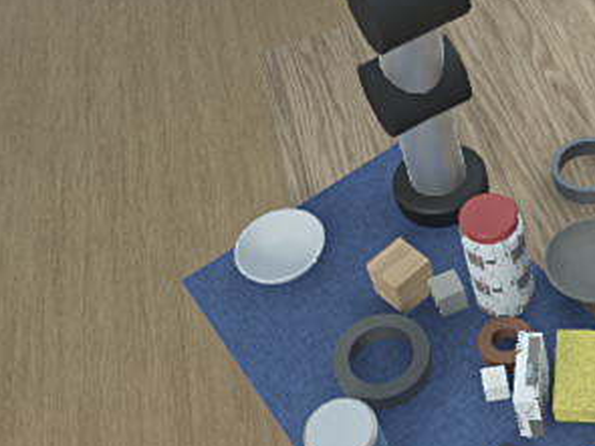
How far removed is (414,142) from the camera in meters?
1.18

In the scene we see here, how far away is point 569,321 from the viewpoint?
3.657 ft

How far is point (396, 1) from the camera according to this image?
0.96 meters

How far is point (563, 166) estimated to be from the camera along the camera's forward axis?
1263 mm

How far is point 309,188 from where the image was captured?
1.36 m

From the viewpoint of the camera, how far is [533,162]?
1282mm

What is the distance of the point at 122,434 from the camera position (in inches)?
88.57

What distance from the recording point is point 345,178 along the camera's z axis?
135.7 centimetres

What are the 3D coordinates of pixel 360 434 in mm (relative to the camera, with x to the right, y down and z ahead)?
(61, 201, 973)

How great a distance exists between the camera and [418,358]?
1112 millimetres

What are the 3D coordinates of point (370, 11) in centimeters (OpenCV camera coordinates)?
(7.1, -20.5, 95.9)
